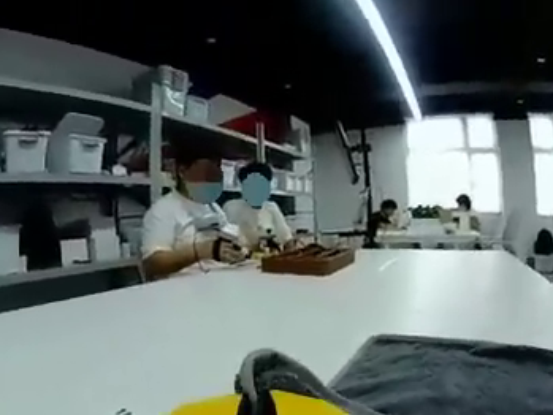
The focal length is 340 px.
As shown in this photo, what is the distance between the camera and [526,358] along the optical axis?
1.020 feet

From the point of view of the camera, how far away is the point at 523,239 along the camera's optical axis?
4568mm

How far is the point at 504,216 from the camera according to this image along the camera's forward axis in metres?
4.777

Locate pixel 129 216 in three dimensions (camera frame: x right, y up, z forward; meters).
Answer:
(-1.292, -0.055, 2.756)

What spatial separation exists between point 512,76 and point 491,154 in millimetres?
1552

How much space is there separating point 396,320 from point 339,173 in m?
5.424

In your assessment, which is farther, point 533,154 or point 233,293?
point 533,154

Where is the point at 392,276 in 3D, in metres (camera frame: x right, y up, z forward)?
(0.365, -0.208, 0.993)

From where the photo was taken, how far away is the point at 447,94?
460.5 cm

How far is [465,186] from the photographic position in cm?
514.3

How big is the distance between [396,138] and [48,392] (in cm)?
618.3

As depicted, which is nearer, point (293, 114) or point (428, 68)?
point (428, 68)

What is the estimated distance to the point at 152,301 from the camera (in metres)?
0.756

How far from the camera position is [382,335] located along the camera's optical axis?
1.497 feet

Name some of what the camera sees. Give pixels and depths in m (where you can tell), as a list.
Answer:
- wooden tray (308,258)
- white table (57,358): 0.375 m

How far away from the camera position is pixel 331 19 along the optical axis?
9.479 feet

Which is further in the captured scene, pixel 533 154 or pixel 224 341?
pixel 533 154

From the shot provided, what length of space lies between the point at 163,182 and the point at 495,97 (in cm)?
515.2
